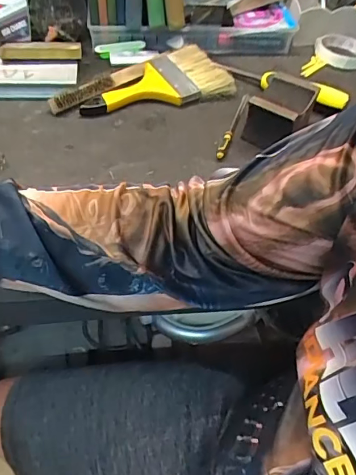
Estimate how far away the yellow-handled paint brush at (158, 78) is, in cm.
67.7
